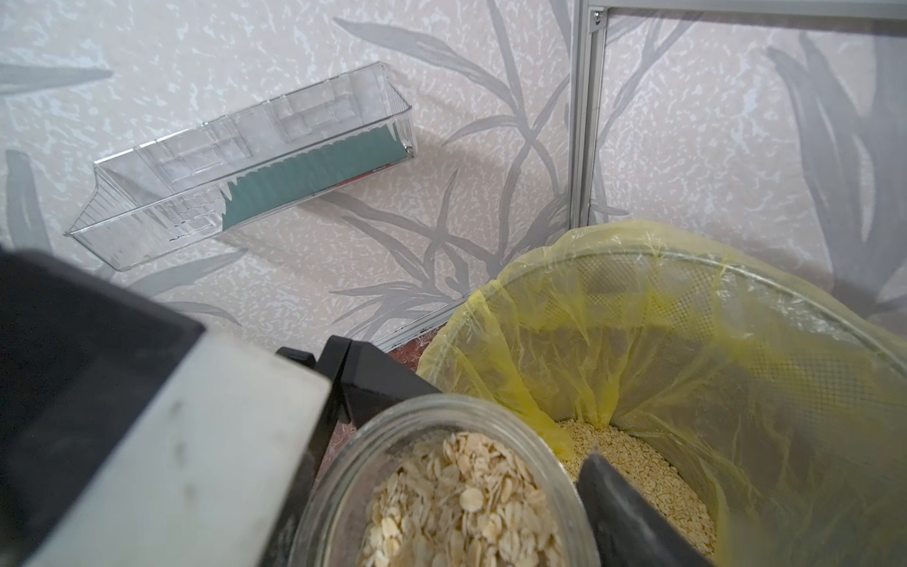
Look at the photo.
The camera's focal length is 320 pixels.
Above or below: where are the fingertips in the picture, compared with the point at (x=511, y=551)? above
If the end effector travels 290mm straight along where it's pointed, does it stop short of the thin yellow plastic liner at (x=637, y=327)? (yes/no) no
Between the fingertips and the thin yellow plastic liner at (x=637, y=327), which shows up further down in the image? the fingertips
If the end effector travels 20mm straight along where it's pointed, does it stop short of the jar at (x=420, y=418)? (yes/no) no
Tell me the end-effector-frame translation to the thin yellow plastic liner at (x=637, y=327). 0.175m to the right, 0.073m down and 0.181m forward
